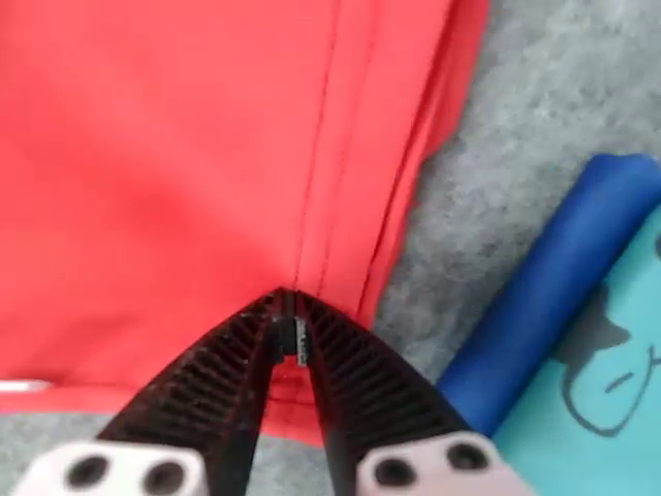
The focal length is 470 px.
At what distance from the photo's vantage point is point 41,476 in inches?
2.73

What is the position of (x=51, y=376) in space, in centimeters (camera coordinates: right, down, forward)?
(-7.7, 3.8, 13.2)

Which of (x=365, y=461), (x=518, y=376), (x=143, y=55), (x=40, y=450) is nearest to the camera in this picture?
(x=365, y=461)

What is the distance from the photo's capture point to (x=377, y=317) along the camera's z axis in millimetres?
138

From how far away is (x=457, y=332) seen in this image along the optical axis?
139 mm

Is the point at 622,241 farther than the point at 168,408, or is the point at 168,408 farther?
the point at 622,241

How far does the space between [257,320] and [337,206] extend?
0.111ft

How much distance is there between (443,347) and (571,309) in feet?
0.124

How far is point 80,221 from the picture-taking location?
0.391 feet

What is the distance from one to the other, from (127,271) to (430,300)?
0.274 feet

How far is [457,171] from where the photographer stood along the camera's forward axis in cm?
12.0

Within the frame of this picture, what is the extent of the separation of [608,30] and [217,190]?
0.321 ft

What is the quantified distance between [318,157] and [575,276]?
70 millimetres

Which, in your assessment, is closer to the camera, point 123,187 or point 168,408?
point 168,408

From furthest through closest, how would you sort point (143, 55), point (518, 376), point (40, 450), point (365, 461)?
point (40, 450) → point (518, 376) → point (143, 55) → point (365, 461)

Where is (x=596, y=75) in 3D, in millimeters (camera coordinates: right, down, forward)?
(64, -39, 110)

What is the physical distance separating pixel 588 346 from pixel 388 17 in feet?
0.278

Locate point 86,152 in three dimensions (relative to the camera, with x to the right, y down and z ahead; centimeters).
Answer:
(-5.7, -2.2, 11.3)

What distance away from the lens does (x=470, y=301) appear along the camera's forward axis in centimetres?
13.5

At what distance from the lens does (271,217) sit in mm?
117

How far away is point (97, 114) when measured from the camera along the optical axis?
0.109m

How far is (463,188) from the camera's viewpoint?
0.122 metres
